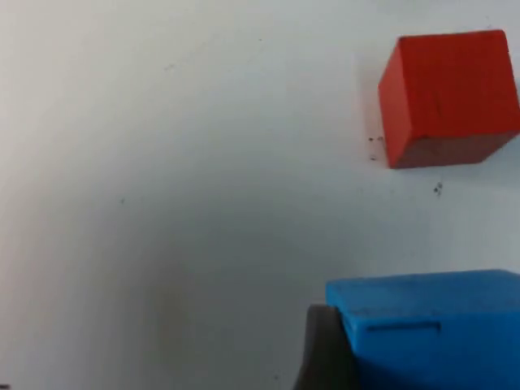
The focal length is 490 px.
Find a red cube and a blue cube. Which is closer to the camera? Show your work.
Red cube: pixel (447, 97), depth ≈ 22.0 cm
Blue cube: pixel (431, 326), depth ≈ 9.3 cm
Compare the depths: 9.3 < 22.0
Closer: blue cube
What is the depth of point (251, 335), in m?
0.255
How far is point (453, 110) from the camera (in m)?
0.218
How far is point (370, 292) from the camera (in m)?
0.117
